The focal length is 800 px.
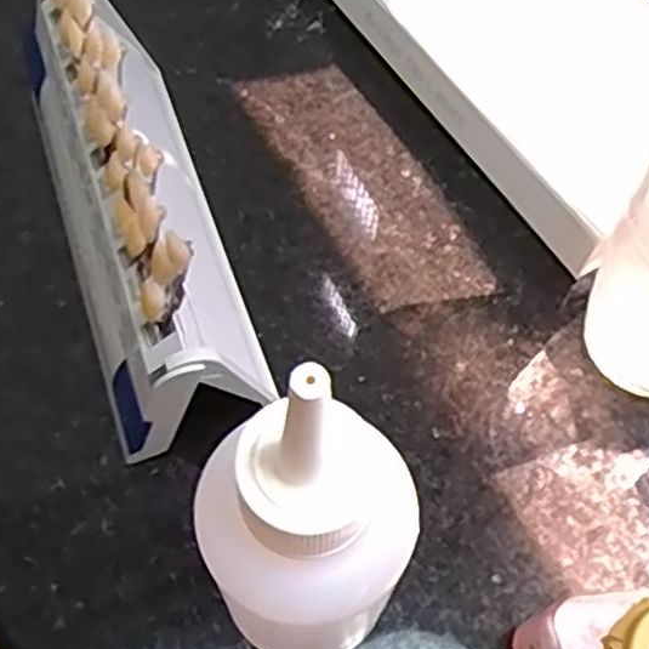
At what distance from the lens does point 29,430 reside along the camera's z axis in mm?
261

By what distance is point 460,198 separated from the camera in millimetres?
312

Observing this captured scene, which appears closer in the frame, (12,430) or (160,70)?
(12,430)

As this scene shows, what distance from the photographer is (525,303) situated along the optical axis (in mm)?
291

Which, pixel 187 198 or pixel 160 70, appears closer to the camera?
pixel 187 198

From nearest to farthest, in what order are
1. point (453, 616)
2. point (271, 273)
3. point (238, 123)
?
point (453, 616) < point (271, 273) < point (238, 123)

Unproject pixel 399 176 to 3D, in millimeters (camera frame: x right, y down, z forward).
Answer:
(29, -57, 316)

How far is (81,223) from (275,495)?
6.29 inches

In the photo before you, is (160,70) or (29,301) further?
(160,70)

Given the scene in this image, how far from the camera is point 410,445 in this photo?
0.264 m

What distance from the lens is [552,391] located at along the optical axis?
0.274 meters

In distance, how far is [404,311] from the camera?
0.288m

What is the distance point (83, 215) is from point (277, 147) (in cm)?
8.9

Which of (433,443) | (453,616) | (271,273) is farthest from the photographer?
(271,273)

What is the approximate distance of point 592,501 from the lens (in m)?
0.256

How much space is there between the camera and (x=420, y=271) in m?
0.295

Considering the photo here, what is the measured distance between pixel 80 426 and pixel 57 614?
6.0cm

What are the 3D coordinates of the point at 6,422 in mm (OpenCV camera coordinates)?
(-106, 33, 262)

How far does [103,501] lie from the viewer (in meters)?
0.251

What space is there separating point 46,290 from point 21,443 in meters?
0.057

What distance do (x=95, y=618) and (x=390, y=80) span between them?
0.232 m

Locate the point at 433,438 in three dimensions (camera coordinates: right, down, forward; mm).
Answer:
(36, 38, 264)

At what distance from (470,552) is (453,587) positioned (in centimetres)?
1.2
